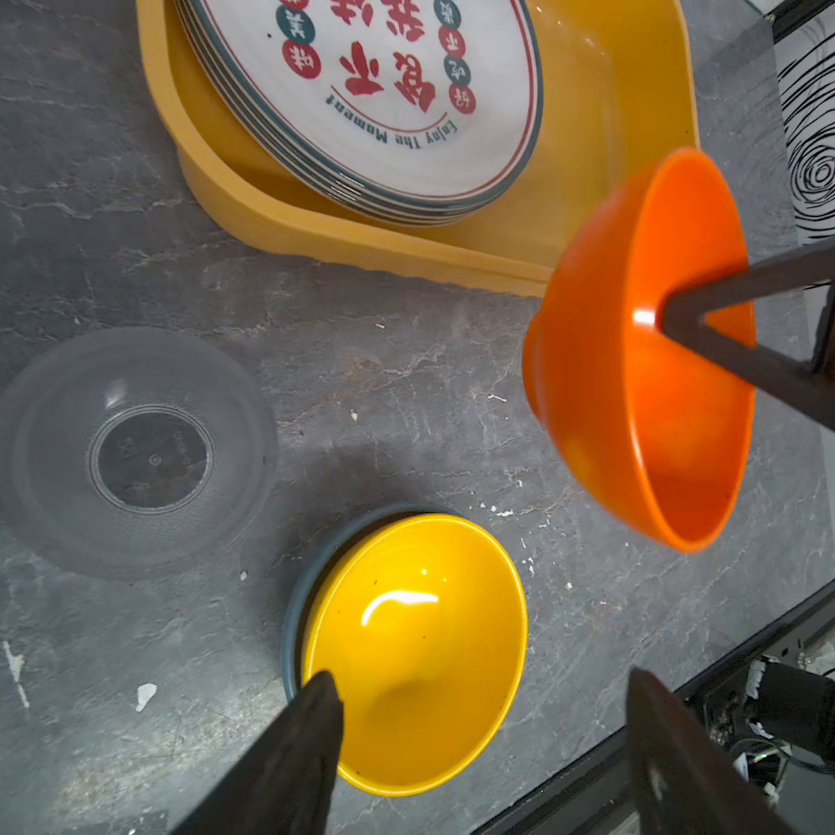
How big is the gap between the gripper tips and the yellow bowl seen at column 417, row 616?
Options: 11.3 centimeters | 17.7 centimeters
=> 17.7 centimeters
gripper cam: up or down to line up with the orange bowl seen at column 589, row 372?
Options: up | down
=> up
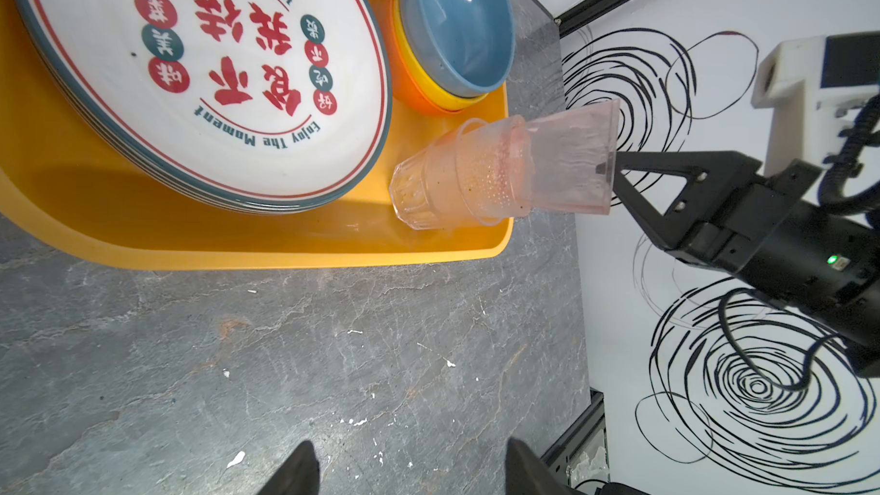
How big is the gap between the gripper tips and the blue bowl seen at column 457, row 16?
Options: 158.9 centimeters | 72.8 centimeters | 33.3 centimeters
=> 33.3 centimeters
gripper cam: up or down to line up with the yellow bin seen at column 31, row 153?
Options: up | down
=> up
